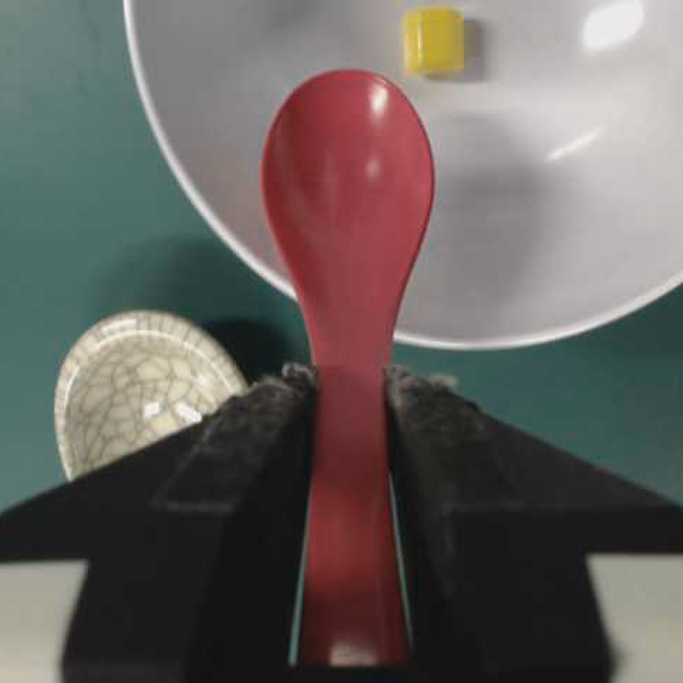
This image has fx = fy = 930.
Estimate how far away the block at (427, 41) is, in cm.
25.9
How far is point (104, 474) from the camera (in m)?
0.097
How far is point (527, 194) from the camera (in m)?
0.257
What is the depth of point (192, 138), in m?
0.230
